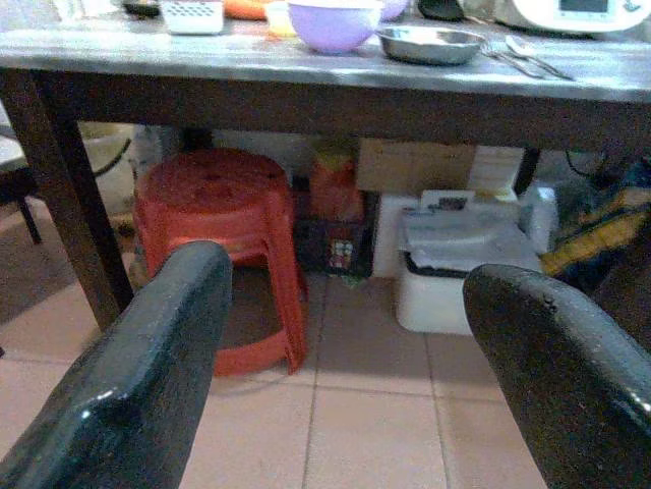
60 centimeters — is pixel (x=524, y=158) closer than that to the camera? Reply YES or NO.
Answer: NO
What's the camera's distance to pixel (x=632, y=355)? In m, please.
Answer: 0.063 meters
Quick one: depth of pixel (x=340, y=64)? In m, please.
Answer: 0.547 meters
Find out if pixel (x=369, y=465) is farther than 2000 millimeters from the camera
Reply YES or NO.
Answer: NO
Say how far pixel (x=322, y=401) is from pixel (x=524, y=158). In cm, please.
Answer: 86.2 centimeters
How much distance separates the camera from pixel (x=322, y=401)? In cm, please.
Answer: 95.2 centimeters
